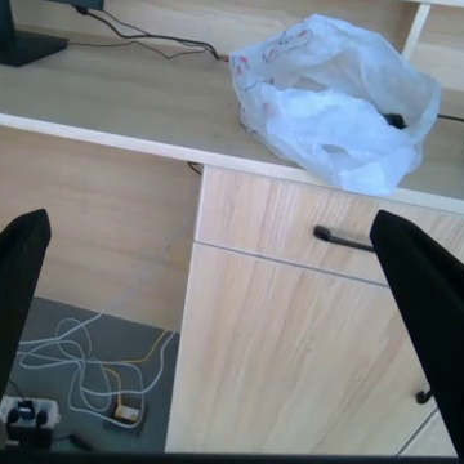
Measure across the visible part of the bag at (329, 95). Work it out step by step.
True span: about 25.7 cm
Opposite edges: (244, 48), (422, 147)
Span in the image = sqrt((422 - 244)^2 + (147 - 48)^2) = 204 px
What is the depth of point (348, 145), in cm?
47.1
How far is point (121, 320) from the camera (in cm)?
147.3
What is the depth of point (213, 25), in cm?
88.4
